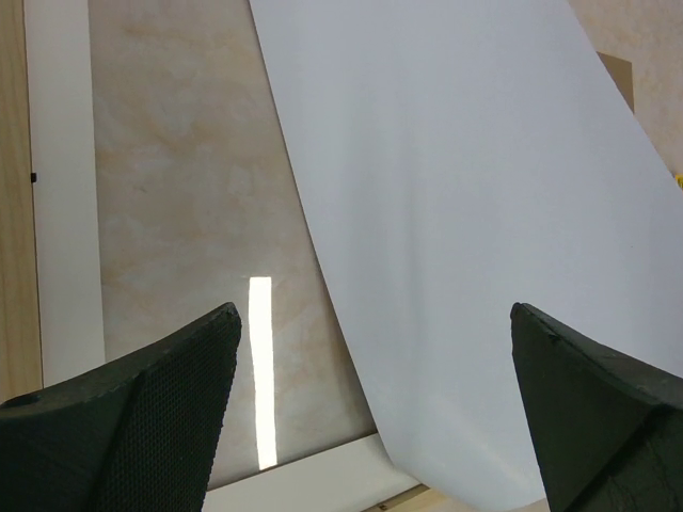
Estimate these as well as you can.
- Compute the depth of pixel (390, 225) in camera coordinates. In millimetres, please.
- The camera is 326 millimetres from pixel (390, 225).
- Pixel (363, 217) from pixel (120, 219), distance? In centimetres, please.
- It's about 14.9 centimetres.
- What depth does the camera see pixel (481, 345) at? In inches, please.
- 13.1 inches.
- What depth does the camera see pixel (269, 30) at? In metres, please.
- I'd say 0.288 metres.
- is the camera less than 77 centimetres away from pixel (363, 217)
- yes
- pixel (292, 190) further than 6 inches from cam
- yes
